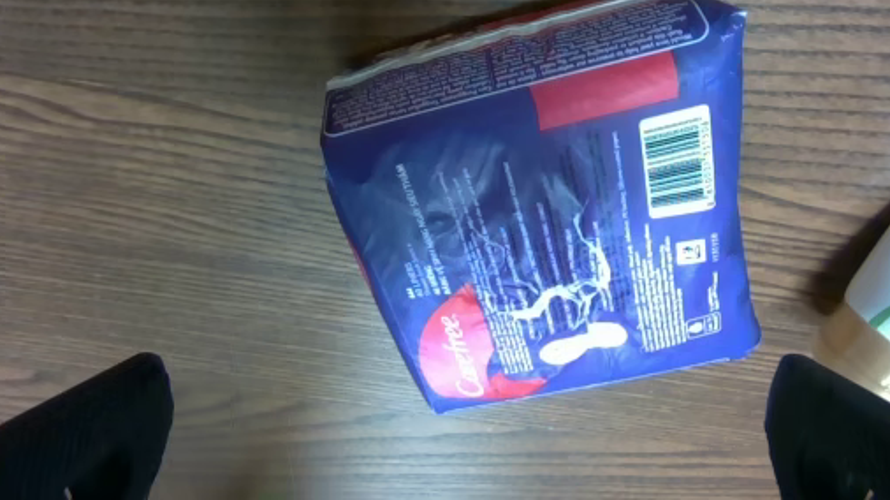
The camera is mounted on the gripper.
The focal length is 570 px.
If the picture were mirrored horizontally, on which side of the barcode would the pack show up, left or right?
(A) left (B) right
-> (B) right
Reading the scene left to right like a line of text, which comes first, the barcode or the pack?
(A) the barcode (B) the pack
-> (B) the pack
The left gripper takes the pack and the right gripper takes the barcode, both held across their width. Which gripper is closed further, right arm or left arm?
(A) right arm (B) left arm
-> (A) right arm
